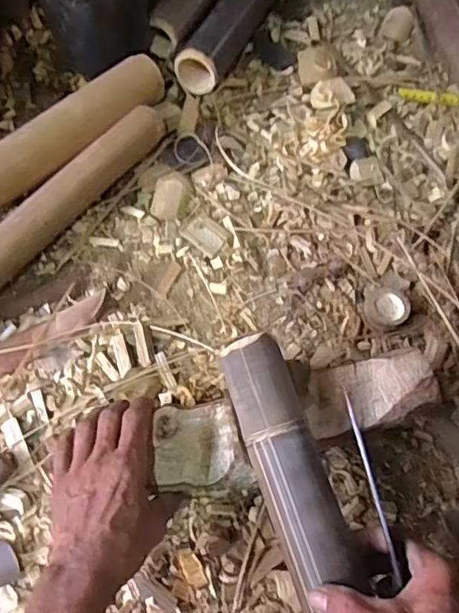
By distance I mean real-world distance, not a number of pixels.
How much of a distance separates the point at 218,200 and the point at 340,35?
316 mm

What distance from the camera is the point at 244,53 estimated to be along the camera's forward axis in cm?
75.7

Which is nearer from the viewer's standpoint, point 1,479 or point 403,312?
point 1,479

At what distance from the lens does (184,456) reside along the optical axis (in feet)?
1.61

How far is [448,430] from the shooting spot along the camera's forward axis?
57.8cm

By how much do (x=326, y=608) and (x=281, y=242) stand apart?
39.0 centimetres

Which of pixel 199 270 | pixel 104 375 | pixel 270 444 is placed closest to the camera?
pixel 270 444

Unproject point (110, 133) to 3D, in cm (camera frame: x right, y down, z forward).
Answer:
(-13.0, -18.8, 62.4)

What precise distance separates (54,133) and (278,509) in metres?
0.46

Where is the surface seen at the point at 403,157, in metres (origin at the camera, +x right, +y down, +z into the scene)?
(0.215, -0.183, 0.725)

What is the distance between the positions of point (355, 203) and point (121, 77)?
1.004ft

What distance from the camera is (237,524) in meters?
0.52

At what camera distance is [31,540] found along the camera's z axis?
1.613 feet

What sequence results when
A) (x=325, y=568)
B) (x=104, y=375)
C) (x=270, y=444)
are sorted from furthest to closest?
(x=104, y=375)
(x=270, y=444)
(x=325, y=568)

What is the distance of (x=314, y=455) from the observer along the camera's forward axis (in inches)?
18.45

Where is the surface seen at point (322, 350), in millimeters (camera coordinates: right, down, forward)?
(101, 48, 612)

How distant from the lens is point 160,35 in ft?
2.47

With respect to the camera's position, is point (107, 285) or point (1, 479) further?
point (107, 285)

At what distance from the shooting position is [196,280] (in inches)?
24.76

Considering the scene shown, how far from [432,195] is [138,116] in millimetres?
361

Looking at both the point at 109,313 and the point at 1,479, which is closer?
the point at 1,479

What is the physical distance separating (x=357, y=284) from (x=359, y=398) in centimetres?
15.9

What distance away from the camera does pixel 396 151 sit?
72.8 cm
